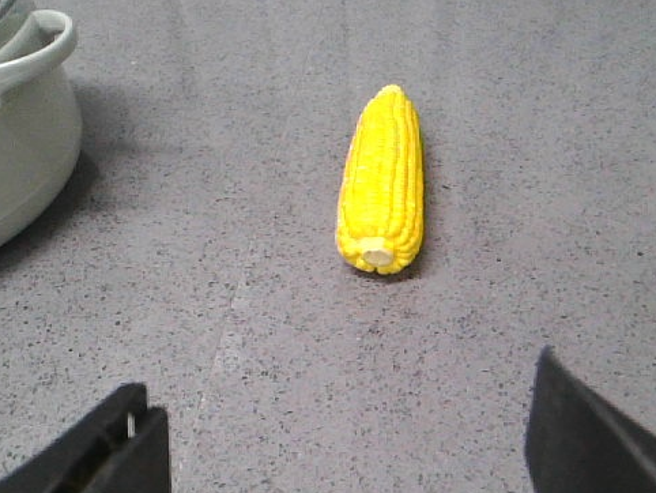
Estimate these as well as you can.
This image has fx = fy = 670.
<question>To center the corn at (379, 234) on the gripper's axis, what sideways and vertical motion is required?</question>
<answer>Right by 2.2 cm / down by 5.7 cm</answer>
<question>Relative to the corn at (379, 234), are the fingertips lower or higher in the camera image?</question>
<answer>Lower</answer>
